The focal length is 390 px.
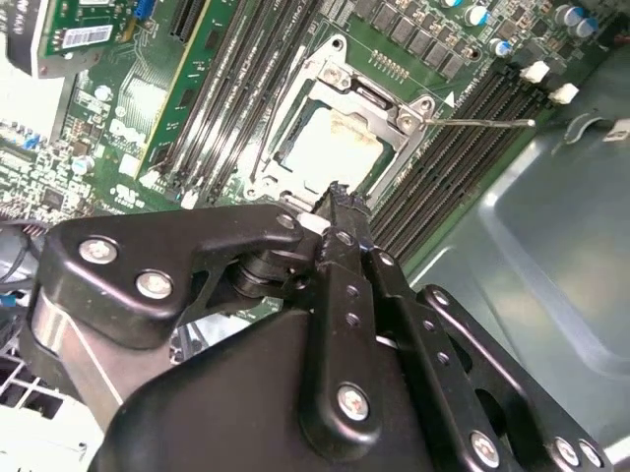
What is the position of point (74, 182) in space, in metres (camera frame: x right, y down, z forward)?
(-0.142, -0.031, 0.230)

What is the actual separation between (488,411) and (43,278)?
102 mm

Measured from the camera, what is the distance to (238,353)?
0.069 metres

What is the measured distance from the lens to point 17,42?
129mm

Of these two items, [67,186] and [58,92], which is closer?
[58,92]

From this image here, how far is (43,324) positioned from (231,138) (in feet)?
0.523

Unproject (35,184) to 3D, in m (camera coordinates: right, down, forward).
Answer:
(-0.165, -0.030, 0.231)

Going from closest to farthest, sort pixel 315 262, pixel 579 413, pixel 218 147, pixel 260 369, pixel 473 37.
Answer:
pixel 260 369 < pixel 315 262 < pixel 579 413 < pixel 473 37 < pixel 218 147

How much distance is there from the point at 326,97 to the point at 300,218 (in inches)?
3.66

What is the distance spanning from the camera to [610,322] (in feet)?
0.457

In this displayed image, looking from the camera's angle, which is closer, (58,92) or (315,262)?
(315,262)

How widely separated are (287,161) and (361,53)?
2.62 inches

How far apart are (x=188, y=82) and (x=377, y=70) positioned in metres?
0.093

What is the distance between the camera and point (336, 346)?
2.84 inches

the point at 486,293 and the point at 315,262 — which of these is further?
the point at 486,293

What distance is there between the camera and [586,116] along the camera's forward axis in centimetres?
18.9

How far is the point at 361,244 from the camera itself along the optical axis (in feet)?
0.435

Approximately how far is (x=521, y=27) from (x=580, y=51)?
0.114 ft

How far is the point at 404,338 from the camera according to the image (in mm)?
90

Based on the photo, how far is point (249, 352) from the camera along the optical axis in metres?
0.070

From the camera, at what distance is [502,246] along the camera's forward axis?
0.669 feet

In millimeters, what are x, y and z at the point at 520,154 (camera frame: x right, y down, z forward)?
(117, -45, 220)

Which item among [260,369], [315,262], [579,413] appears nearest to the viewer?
[260,369]
